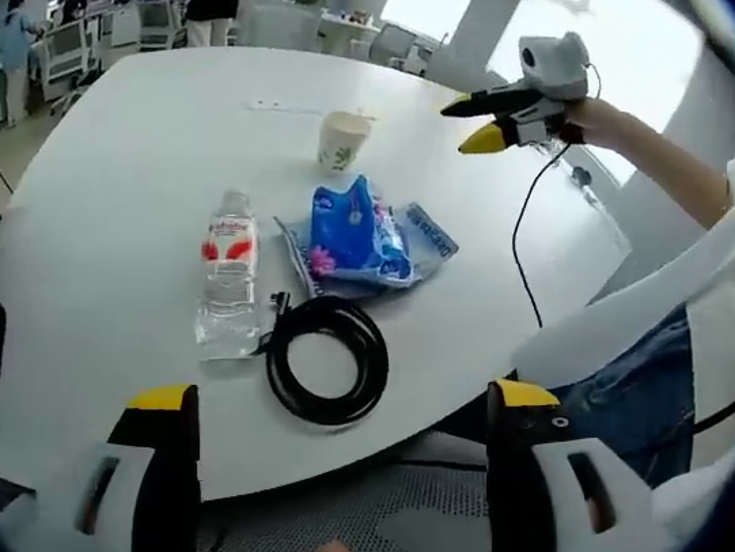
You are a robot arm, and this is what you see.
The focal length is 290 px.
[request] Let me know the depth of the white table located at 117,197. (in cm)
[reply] Roughly 27.6 cm.
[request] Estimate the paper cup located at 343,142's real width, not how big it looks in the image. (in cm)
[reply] Roughly 5.8 cm.
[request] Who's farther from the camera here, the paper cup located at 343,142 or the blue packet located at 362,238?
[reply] The paper cup.
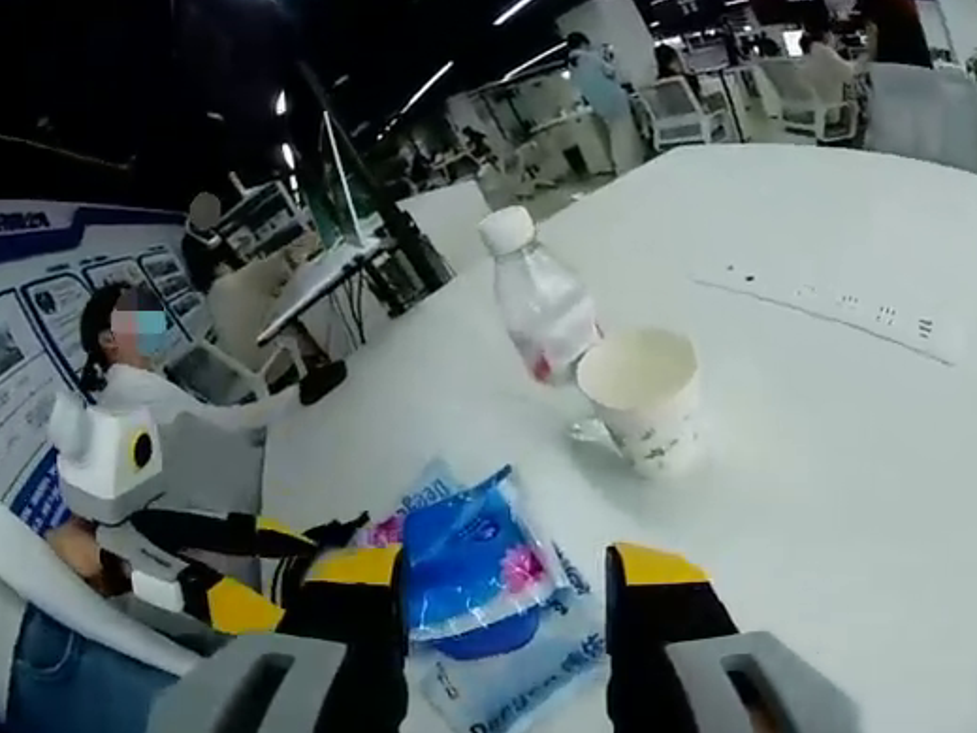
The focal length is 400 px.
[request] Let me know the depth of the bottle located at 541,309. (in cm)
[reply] Roughly 23.1 cm.
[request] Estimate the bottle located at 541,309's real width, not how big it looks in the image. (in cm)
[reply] Roughly 5.0 cm.
